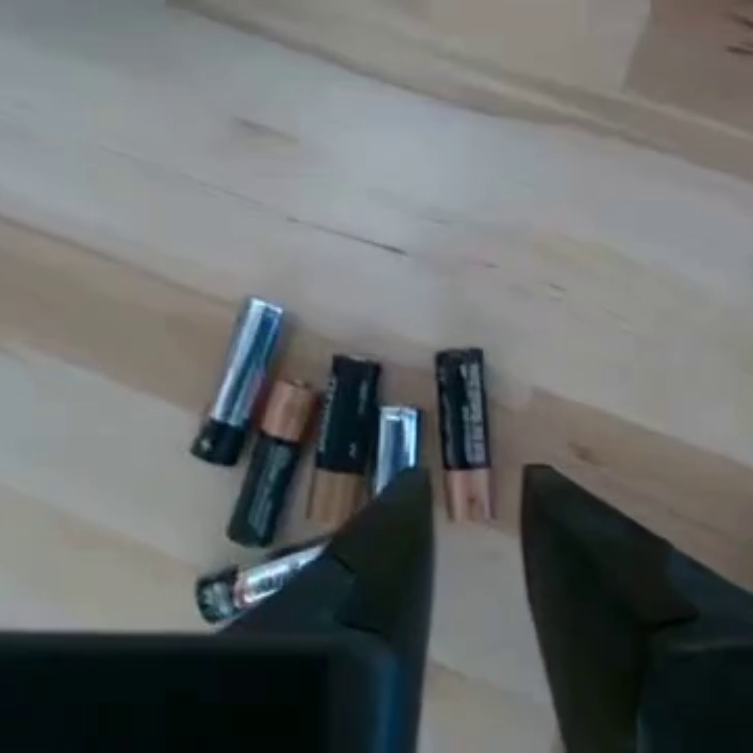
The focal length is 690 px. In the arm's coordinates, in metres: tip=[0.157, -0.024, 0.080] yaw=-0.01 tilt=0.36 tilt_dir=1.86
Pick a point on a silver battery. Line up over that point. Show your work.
Silver battery: pixel (402, 417)
Spot straight below the gripper: (478, 445)
Offset right in the picture ≈ -0.021 m
Offset up in the picture ≈ 0.008 m
Picture right, in the arm's axes = (cos(yaw), sin(yaw)) = (cos(-0.01), sin(-0.01)) = (1.000, -0.010)
Picture up, in the arm's axes = (-sin(yaw), cos(yaw)) = (0.010, 1.000)
Move = offset right * picture right + offset up * picture up = -0.021 * (1.000, -0.010) + 0.008 * (0.010, 1.000) = (-0.021, 0.008) m
New position = tip + move = (0.157, -0.024) + (-0.021, 0.008) = (0.136, -0.016) m
Distance to move = sqrt((-0.021)^2 + 0.008^2) = 0.022 m
Lined up already (within 0.02 m)? 0.022 >= 0.02, so no
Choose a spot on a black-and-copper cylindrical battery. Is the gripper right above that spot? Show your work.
Black-and-copper cylindrical battery: pixel (289, 404)
Spot straight below the gripper: (478, 445)
Offset right in the picture ≈ -0.052 m
Offset up in the picture ≈ 0.011 m
Picture right, in the arm's axes = (cos(yaw), sin(yaw)) = (cos(-0.01), sin(-0.01)) = (1.000, -0.010)
Picture up, in the arm's axes = (-sin(yaw), cos(yaw)) = (0.010, 1.000)
Move = offset right * picture right + offset up * picture up = -0.052 * (1.000, -0.010) + 0.011 * (0.010, 1.000) = (-0.052, 0.012) m
New position = tip + move = (0.157, -0.024) + (-0.052, 0.012) = (0.105, -0.012) m
Distance to move = sqrt((-0.052)^2 + 0.012^2) = 0.053 m
Lined up (within 0.02 m)? 0.053 >= 0.02, so no
